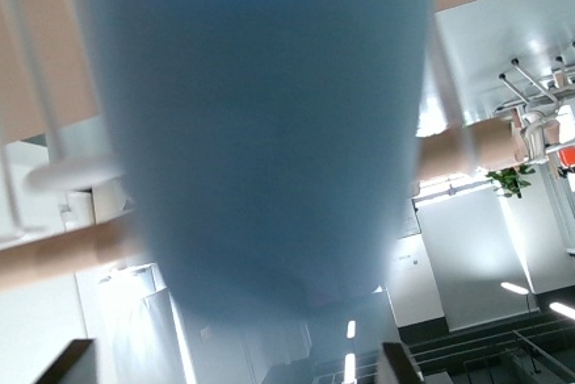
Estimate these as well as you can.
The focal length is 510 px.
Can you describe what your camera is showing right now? A large, blurry blue object blocks the middle of my view, with a bright room behind it that appears upside down, including tan surfaces, a green plant and ceiling lights.
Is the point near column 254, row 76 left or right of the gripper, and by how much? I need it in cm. Right by 0.6 cm.
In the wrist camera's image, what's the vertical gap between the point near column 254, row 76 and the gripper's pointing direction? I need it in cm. Up by 8.5 cm.
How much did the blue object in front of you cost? I can't tell its price from the picture.
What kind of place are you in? I'm indoors, in a bright room with white walls and lights on the ceiling.
